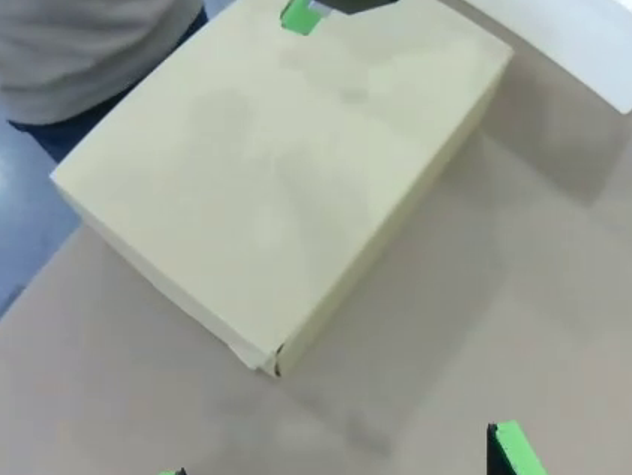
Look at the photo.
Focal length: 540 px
Between the spot at (436, 144) and the spot at (432, 274), the greater distance from the camera belongs to the spot at (432, 274).
Seen from the camera, the spot at (423, 456) lies at a depth of 17.1 inches.
Measured from the camera, the closer of the spot at (411, 268) and the spot at (258, 189) is the spot at (258, 189).
